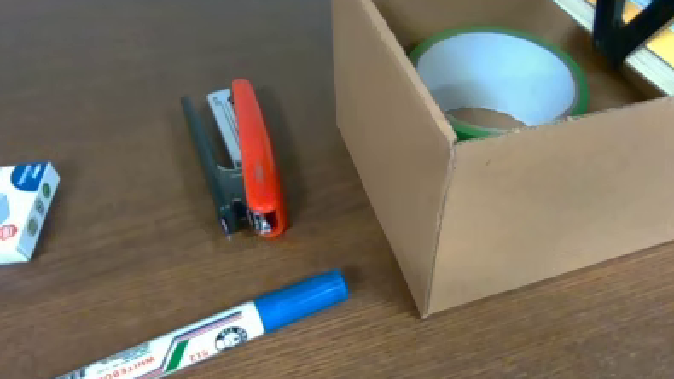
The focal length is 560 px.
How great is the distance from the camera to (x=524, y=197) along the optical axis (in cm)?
18.9

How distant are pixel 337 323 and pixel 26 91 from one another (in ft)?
0.814

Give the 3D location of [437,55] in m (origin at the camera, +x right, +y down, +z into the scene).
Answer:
(0.049, -0.065, 0.270)

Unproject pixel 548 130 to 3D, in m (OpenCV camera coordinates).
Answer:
(0.065, -0.018, 0.165)

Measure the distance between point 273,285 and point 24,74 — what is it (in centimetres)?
23.1

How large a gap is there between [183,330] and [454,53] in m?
0.179

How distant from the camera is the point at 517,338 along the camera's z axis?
0.744 feet

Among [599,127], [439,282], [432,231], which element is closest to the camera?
[599,127]

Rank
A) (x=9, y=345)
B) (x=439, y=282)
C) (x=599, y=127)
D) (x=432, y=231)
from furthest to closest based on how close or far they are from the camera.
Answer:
1. (x=9, y=345)
2. (x=439, y=282)
3. (x=432, y=231)
4. (x=599, y=127)

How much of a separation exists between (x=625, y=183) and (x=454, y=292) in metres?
0.080

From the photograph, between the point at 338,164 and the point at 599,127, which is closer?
the point at 599,127

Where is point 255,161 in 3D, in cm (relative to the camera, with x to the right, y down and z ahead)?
(-3.8, -1.3, 27.3)

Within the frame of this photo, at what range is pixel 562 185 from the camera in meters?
0.190

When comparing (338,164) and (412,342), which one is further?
(338,164)

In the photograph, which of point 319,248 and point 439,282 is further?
point 319,248

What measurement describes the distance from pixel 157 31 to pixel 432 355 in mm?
293

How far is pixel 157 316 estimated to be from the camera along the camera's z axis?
0.244m

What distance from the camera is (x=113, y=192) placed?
295 millimetres

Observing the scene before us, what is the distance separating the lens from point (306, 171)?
29.9 cm

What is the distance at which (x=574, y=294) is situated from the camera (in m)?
0.240

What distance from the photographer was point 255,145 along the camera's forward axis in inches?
11.04

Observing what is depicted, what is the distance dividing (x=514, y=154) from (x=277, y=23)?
269mm

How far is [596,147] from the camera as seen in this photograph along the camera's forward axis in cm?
17.9
